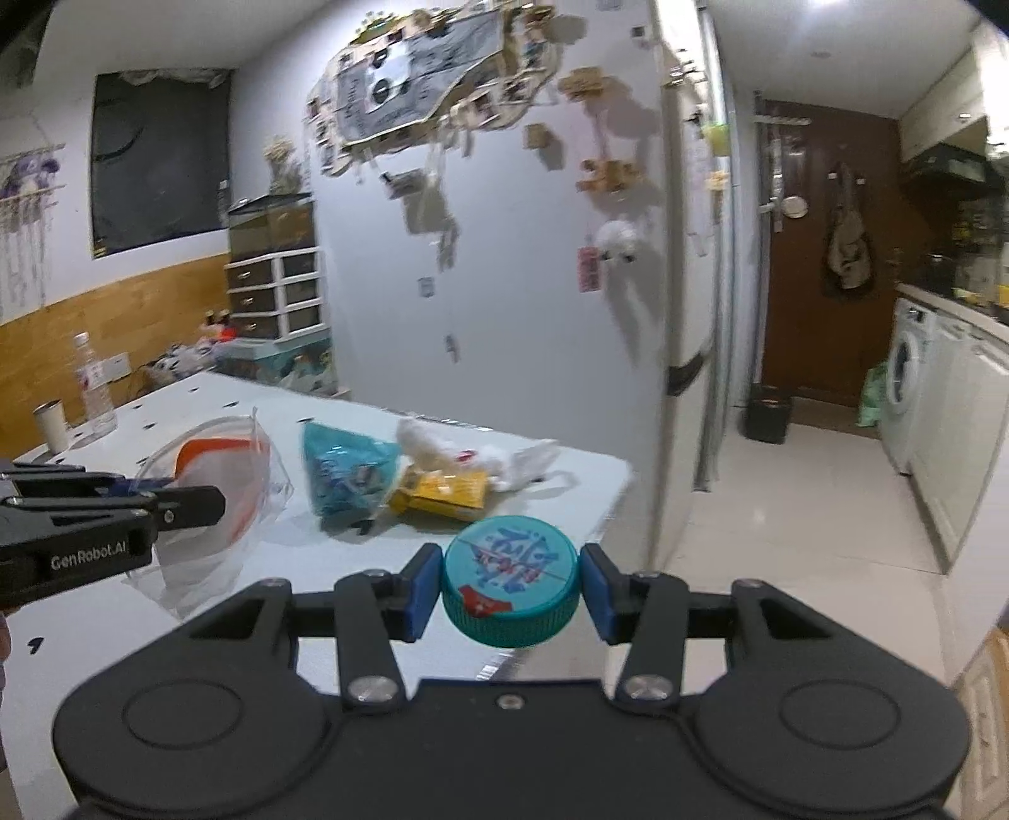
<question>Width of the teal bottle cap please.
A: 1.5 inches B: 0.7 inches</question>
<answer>A</answer>
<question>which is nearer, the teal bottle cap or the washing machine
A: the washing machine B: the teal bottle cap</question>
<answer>B</answer>
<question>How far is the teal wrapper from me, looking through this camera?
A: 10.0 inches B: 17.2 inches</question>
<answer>B</answer>
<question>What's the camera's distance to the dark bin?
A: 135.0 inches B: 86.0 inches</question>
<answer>B</answer>
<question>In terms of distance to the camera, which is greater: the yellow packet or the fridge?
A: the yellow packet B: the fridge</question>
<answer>B</answer>
